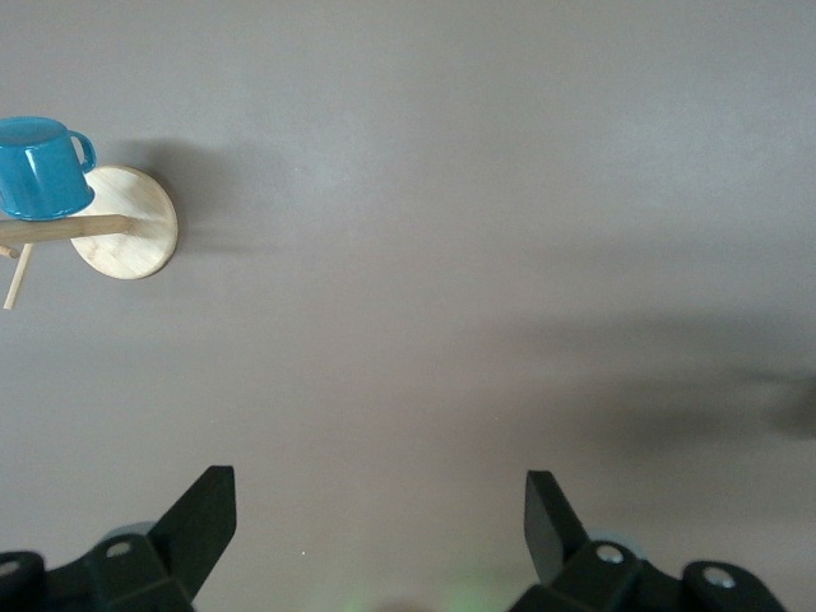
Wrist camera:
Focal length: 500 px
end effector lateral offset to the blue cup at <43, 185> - 314 mm left
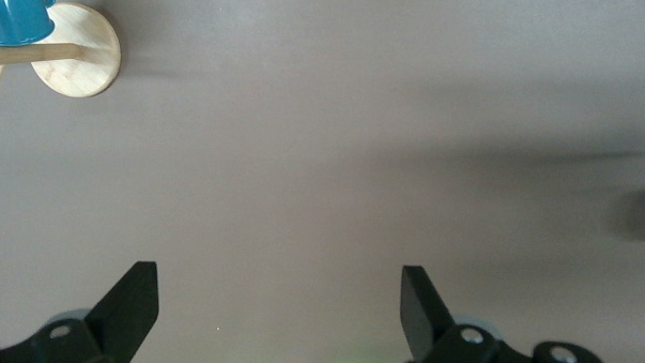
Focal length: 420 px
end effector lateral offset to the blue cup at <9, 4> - 299 mm left
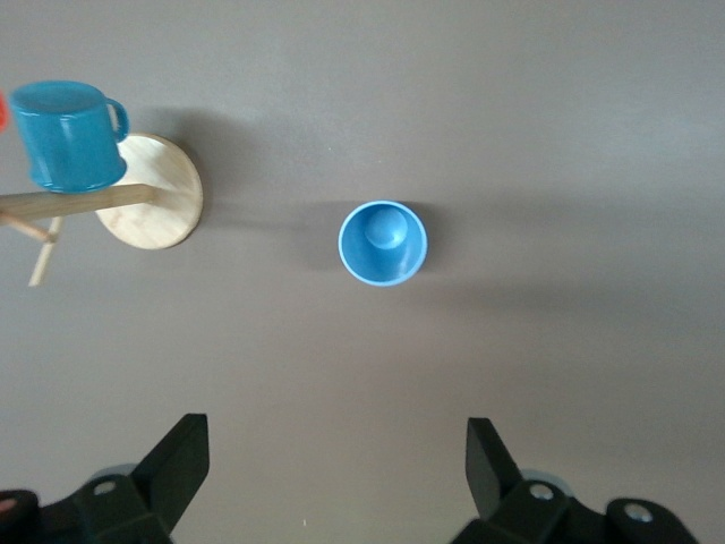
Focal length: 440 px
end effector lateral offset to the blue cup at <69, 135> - 225 mm left
